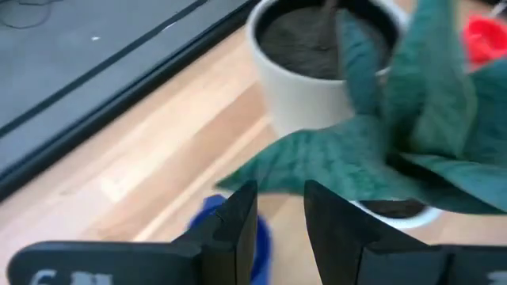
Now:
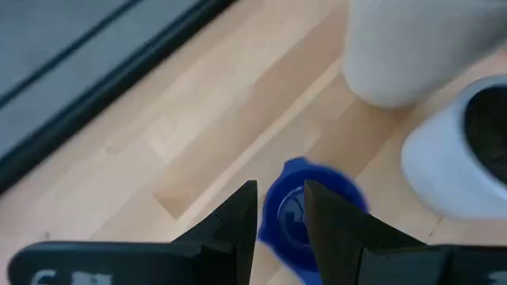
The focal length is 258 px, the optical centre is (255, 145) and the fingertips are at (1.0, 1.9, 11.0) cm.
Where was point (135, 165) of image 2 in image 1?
[85, 205]
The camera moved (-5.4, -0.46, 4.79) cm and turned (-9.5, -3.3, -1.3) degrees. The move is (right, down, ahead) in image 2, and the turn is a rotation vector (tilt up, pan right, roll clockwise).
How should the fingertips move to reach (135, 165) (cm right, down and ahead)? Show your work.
In image 1: (85, 205)
Lens distortion: small
Corrected for the turn = (85, 205) rotated by (9.5, 3.3, 1.3) degrees = (108, 156)
Shift in x = 108 - 135 = -27 px
Pixels from centre = 108 - 255 = -147 px
Depth = (focal length * move right - pixels from centre * move ahead) / shift = (258 * (-5.4) - (-147) * 4.79) / (-27) = (-1393.2 - (-704.13)) / (-27) = -689.07 / (-27) = 25.5 cm
Right of the camera: about -12.0 cm
Down from the camera: about 2.0 cm
Offset = (right, down, depth) - fingertips = (-12.0, 2.0, 25.5) - (1.0, 1.9, 11.0) = (-13.0, 0.1, 14.5) cm
If I closed now, would that point be between the fingertips? no
